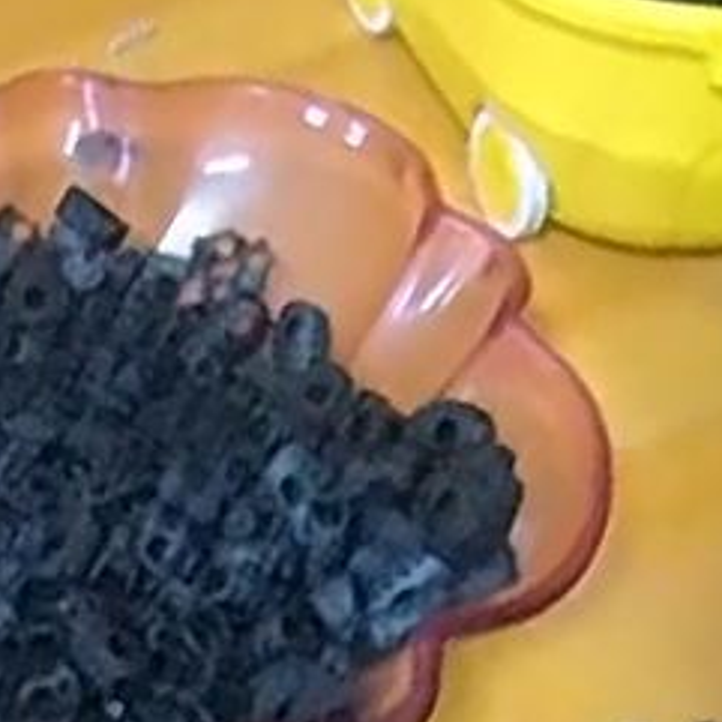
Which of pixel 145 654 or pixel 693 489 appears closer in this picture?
pixel 145 654

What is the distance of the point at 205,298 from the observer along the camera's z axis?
527 mm

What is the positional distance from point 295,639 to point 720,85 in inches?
7.47

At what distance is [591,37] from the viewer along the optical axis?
1.625 feet

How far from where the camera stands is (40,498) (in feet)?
1.488

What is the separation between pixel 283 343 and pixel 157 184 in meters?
0.088

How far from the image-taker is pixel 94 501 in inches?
17.58

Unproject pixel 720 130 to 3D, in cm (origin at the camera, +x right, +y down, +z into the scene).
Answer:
(9.9, -6.3, 51.1)

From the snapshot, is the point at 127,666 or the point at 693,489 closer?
the point at 127,666

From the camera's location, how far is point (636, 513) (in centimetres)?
51.3

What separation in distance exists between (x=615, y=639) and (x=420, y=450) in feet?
0.242

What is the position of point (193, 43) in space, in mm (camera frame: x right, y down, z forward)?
(-60, -113, 652)

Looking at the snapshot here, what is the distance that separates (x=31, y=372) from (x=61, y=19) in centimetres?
26.3

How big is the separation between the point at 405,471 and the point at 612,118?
0.423ft

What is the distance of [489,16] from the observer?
51.9cm

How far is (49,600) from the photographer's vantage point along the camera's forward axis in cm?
42.7

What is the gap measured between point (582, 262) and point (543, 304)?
0.063ft

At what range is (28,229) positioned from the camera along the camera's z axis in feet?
1.742

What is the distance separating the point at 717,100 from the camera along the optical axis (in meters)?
0.502

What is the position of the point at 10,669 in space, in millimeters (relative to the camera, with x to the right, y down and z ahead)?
(-79, 70, 413)

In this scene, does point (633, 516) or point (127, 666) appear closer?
point (127, 666)
